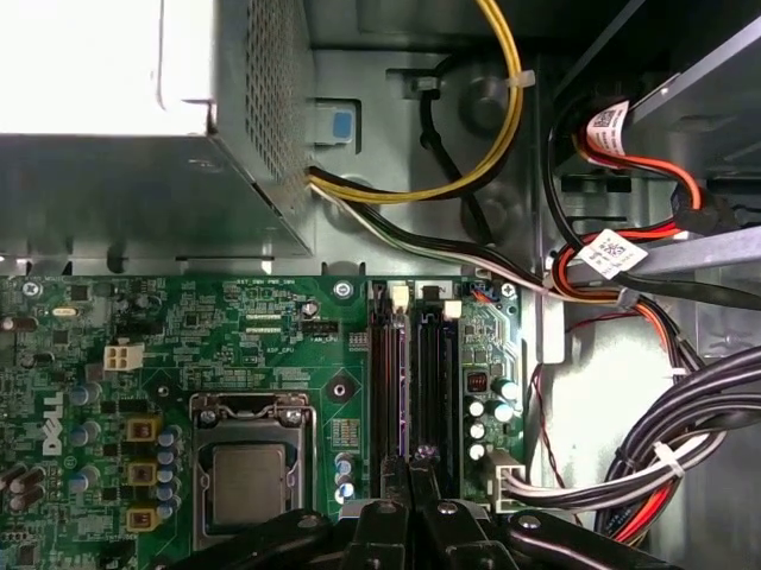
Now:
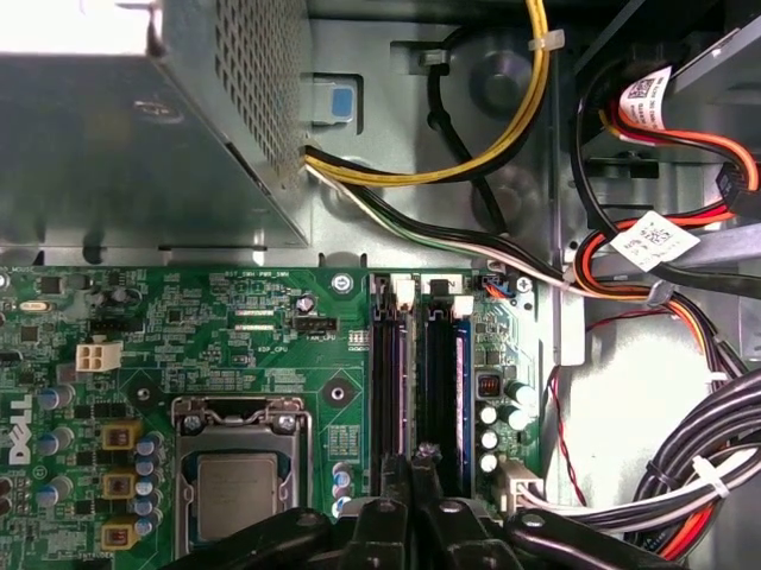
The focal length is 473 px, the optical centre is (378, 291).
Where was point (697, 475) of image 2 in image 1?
[658, 458]
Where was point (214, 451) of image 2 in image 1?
[228, 443]
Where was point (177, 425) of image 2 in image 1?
[194, 419]
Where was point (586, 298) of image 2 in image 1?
[565, 302]
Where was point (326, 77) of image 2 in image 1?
[327, 102]
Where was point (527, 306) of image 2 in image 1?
[511, 310]
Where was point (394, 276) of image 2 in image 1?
[390, 282]
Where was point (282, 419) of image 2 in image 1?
[289, 413]
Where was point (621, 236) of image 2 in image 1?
[586, 249]
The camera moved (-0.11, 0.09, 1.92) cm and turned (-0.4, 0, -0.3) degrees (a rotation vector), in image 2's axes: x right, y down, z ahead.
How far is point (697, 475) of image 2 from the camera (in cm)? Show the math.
Match in image 1: (658, 458)
Lens distortion: small
Without the rotation = (658, 458) rotated by (0.4, 0, 0.3) degrees = (656, 456)
Disparity in x = 656 - 697 = -41 px
Pixels from centre = 656 - 378 = 278 px
Depth = (focal length * move right - pixels from centre * move ahead) / disparity = (473 * (-0.11) - 278 * 1.92) / (-41) = (-52.03 - 533.76) / (-41) = -585.79 / (-41) = 14.3 cm
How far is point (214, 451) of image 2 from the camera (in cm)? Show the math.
Match in image 1: (228, 443)
Lens distortion: small
Without the rotation = (228, 443) rotated by (0.4, 0, 0.3) degrees = (228, 439)
Disparity in x = 228 - 214 = 14 px
Pixels from centre = 228 - 378 = -150 px
Depth = (focal length * move right - pixels from centre * move ahead) / disparity = (473 * (-0.11) - (-150) * 1.92) / 14 = (-52.03 - (-288)) / 14 = 235.97 / 14 = 16.9 cm
